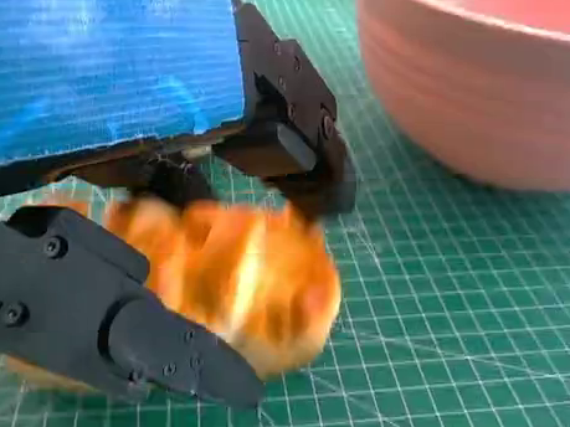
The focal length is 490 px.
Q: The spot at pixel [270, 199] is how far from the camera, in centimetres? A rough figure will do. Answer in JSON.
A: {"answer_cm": 24}
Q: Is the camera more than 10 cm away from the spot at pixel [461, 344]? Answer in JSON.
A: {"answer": true}
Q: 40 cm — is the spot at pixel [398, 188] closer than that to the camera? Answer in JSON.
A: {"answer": true}
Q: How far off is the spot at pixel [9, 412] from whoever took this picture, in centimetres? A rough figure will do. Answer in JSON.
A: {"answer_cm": 14}
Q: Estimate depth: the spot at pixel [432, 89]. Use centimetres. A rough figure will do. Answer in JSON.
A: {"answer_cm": 20}
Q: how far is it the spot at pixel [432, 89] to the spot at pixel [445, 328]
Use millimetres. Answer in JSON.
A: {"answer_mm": 94}
